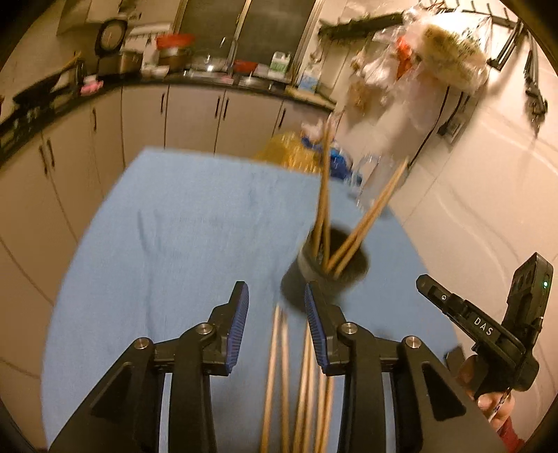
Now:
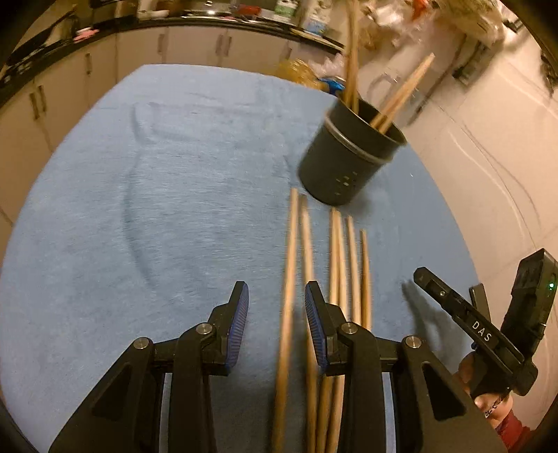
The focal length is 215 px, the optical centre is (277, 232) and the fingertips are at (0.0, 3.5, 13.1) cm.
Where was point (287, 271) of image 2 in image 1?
[269, 375]
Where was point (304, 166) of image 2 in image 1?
[288, 279]
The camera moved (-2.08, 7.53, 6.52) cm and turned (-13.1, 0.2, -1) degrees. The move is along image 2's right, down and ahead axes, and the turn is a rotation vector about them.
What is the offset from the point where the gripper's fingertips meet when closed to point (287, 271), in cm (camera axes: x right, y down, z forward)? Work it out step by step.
In image 1: (269, 375)
Lens distortion: too large to triangulate
Depth ≈ 16.5 cm
Right of the camera = (x − centre x) × depth ÷ focal length = (287 − 277) × 16.5 ÷ 215 = 0.8 cm
Down from the camera = (y − centre y) × depth ÷ focal length = (271 − 232) × 16.5 ÷ 215 = 3.0 cm
Offset = (right, down, depth) − fingertips = (0.8, 3.0, 16.5) − (0.0, 3.5, 13.1) = (0.8, -0.5, 3.4) cm
Between the fingers? no
